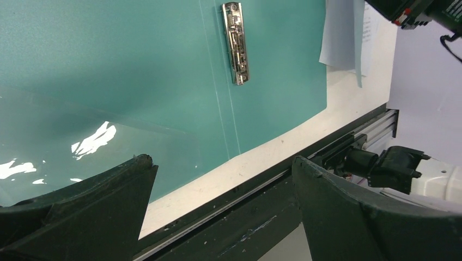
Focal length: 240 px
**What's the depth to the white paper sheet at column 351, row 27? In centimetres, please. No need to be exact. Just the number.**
47

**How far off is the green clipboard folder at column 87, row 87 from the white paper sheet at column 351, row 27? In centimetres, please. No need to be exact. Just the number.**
48

